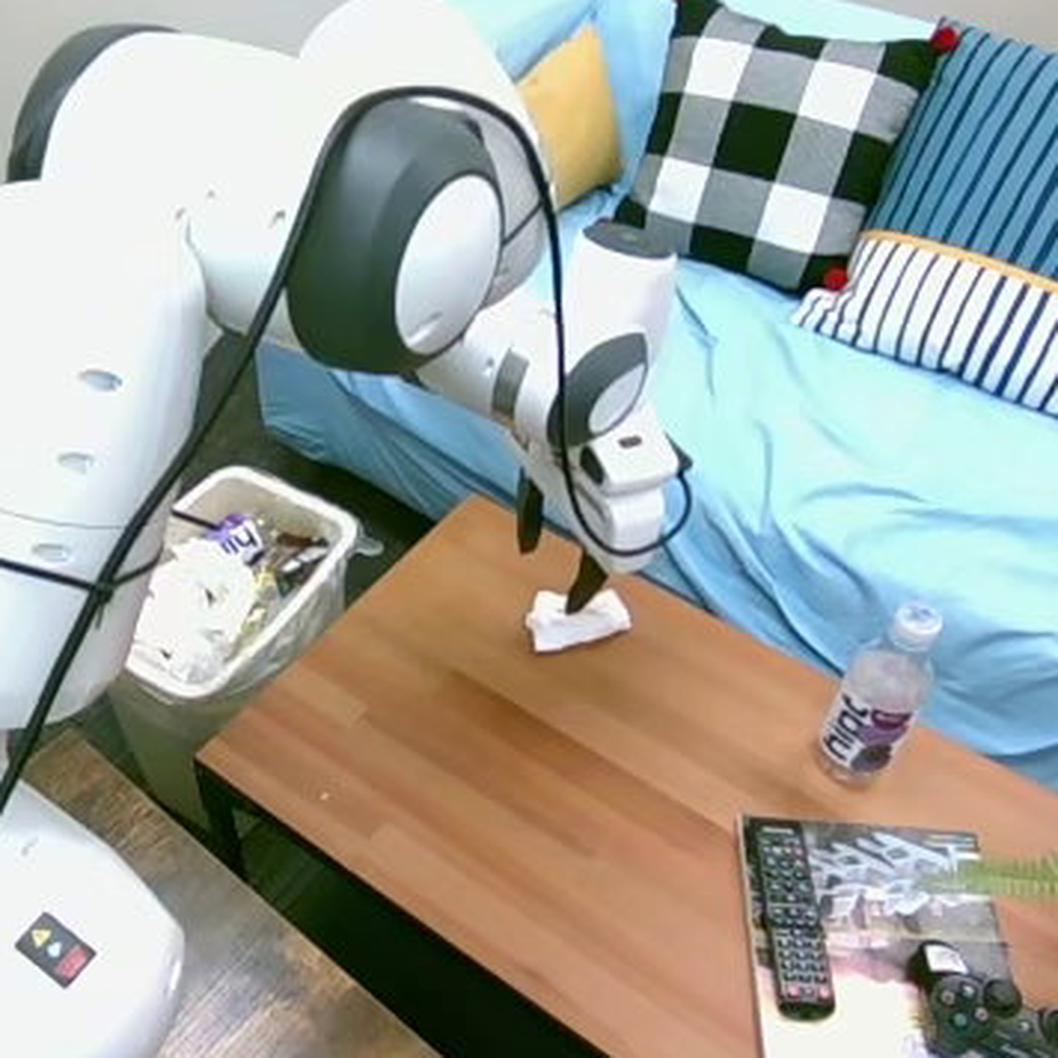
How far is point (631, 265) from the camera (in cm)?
82.2
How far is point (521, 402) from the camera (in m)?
0.815
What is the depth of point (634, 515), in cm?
91.2
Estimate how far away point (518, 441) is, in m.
1.051
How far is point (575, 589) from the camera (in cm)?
102.6
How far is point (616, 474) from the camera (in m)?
0.892
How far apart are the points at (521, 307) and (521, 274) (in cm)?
21.1
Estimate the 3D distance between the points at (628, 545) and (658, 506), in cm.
3.8
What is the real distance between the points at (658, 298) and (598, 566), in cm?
24.7
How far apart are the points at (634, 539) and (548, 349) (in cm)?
19.9
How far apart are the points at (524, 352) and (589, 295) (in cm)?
6.4
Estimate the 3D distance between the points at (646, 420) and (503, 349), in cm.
17.1
